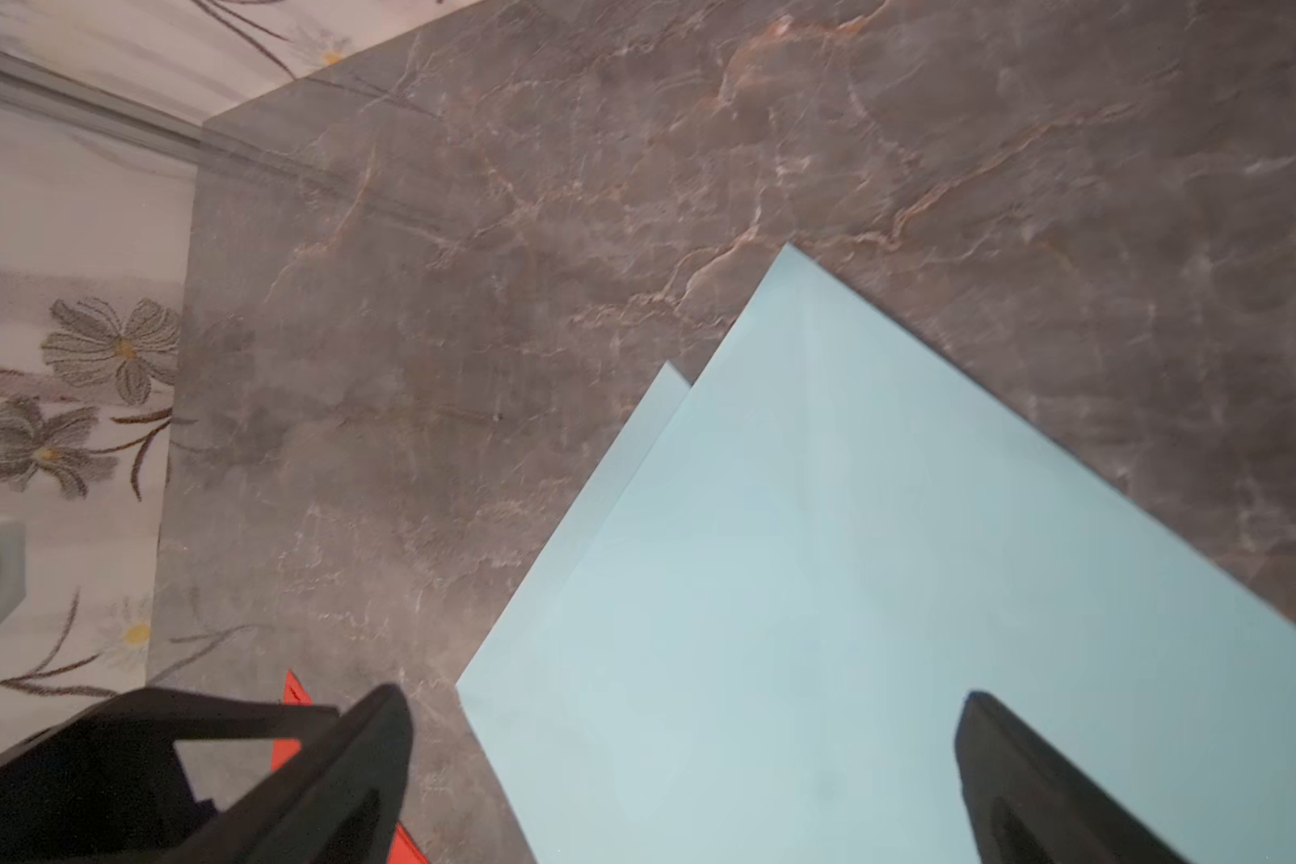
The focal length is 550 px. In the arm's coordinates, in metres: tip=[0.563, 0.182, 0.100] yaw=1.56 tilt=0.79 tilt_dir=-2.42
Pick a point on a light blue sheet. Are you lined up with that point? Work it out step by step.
Light blue sheet: pixel (852, 553)
Spot straight below the gripper: (835, 617)
Offset right in the image ≈ 0.006 m
Offset up in the image ≈ 0.018 m
Image right, in the arm's axes = (cos(yaw), sin(yaw)) = (cos(1.56), sin(1.56)) = (0.011, 1.000)
Image up, in the arm's axes = (-sin(yaw), cos(yaw)) = (-1.000, 0.011)
Move = offset right × image right + offset up × image up = 0.006 × (0.011, 1.000) + 0.018 × (-1.000, 0.011) = (-0.018, 0.006) m
Target = tip + move = (0.563, 0.182) + (-0.018, 0.006) = (0.545, 0.188) m
Length of the move = √((-0.018)² + 0.006²) = 0.019 m
Lined up (within 0.02 m)? 0.019 < 0.02, so yes
